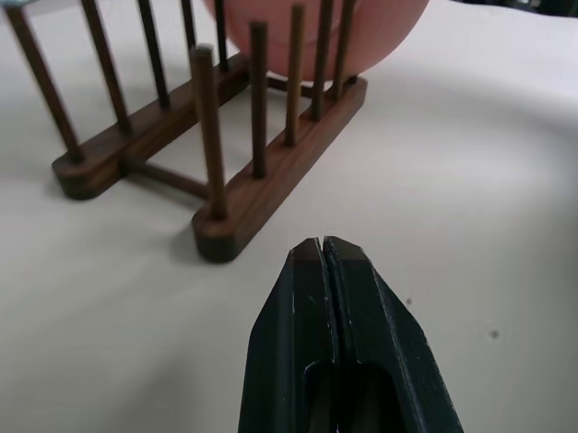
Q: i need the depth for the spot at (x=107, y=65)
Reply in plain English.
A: The spot at (x=107, y=65) lies at roughly 0.200 m from the camera.
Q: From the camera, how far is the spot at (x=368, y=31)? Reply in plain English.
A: The z-distance from the camera to the spot at (x=368, y=31) is 0.243 m.
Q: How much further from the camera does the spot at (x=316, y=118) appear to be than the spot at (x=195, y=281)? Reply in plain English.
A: Relative to the spot at (x=195, y=281), the spot at (x=316, y=118) is further back by 0.076 m.
